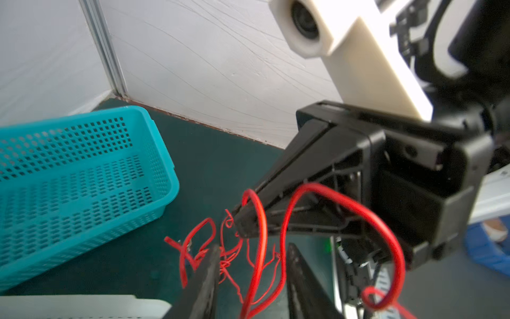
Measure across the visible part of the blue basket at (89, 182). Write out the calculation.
Actual size ≈ 24.7 cm
Edges: (68, 117), (91, 248)
Apparent size = √((91 - 68)² + (248 - 117)²) = 133 px
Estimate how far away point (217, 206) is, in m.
0.416
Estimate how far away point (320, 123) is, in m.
0.118
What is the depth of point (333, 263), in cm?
38.6
